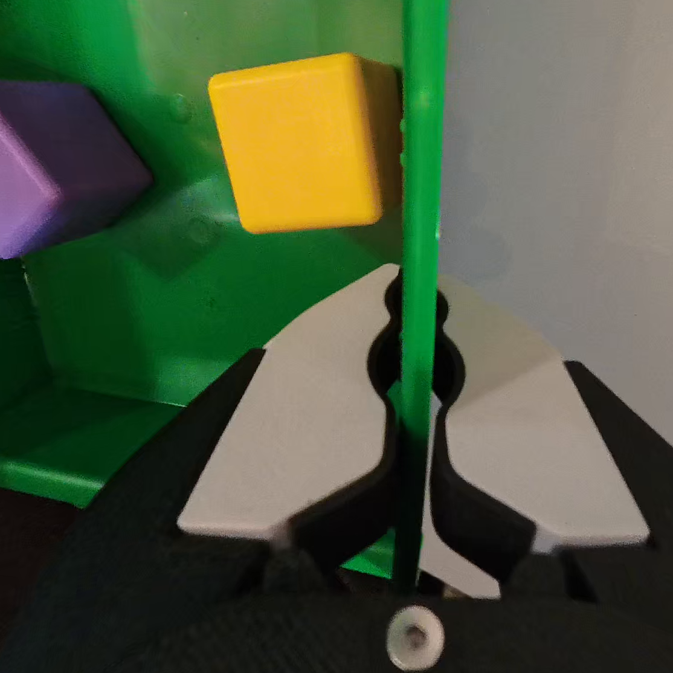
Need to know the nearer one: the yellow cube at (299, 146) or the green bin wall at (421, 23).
The green bin wall
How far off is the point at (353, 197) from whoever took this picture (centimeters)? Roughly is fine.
12 cm
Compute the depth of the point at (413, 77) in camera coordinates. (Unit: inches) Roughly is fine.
3 in
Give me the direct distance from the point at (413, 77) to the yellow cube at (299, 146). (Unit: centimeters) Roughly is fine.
6 cm
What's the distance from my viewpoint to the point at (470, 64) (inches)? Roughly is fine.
6 in
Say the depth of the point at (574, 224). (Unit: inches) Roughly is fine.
6 in
